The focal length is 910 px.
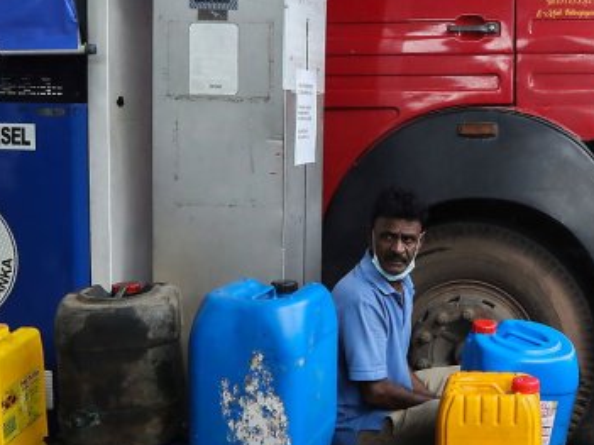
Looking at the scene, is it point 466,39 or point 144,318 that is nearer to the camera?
point 144,318

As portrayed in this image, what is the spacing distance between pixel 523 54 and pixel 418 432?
1737mm

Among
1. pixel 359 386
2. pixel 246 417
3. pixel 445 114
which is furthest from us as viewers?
pixel 445 114

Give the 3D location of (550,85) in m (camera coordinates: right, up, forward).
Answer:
(1.10, 0.60, 3.88)

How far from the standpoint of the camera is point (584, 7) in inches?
151

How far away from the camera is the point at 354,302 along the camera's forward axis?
305 cm

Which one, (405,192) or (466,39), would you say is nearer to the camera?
(405,192)

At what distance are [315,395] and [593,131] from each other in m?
1.98

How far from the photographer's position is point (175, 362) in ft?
9.17

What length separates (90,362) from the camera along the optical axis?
2.70m

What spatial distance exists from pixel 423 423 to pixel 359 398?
0.80ft

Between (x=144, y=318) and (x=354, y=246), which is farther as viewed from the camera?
(x=354, y=246)

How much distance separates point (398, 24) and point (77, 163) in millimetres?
1476

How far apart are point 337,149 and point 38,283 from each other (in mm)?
1350

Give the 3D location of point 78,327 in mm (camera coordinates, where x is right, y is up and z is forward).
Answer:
(-581, -290, 2704)

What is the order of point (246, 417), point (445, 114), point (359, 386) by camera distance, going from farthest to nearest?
point (445, 114)
point (359, 386)
point (246, 417)

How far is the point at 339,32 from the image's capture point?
159 inches

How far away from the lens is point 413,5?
13.1ft

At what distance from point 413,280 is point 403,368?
88 centimetres

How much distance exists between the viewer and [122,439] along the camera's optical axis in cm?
272

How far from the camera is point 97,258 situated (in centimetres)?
341

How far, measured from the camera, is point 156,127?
3.37 m

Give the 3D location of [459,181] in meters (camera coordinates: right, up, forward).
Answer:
(0.69, 0.17, 3.85)
